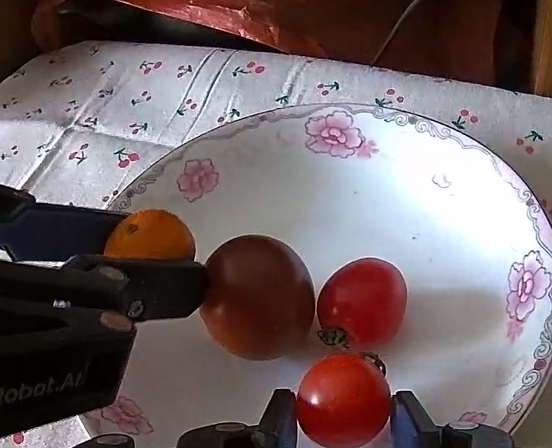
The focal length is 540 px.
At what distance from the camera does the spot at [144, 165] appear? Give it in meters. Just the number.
0.288
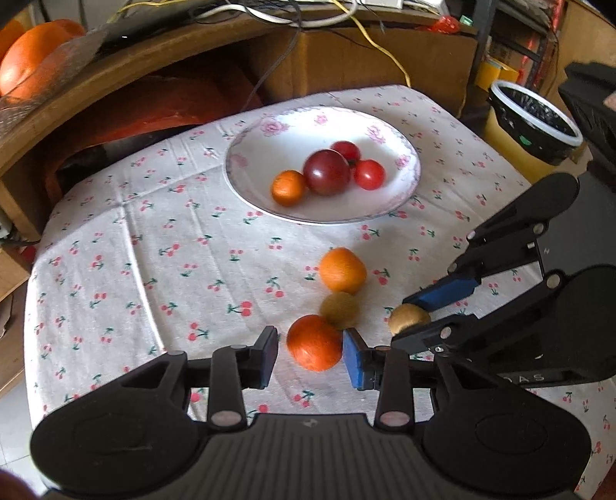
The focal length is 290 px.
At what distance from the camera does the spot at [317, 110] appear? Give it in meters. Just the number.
0.297
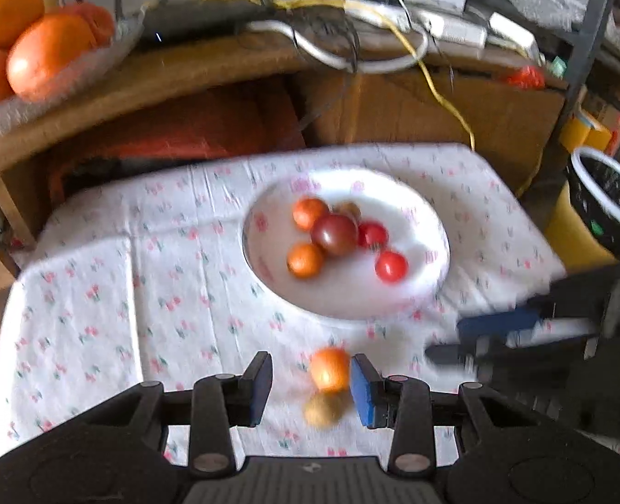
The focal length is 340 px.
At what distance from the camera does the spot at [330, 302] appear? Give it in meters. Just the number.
0.272
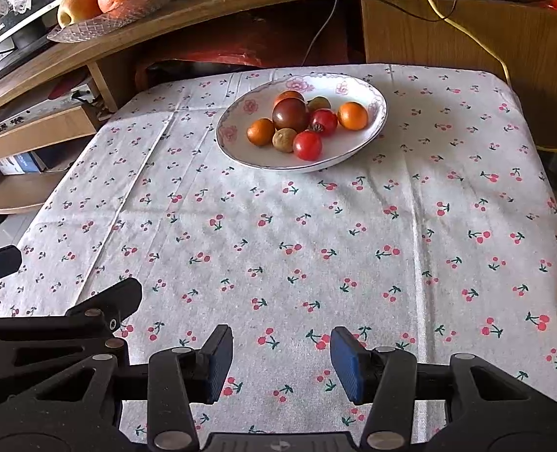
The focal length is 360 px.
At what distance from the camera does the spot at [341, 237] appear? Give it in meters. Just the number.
0.298
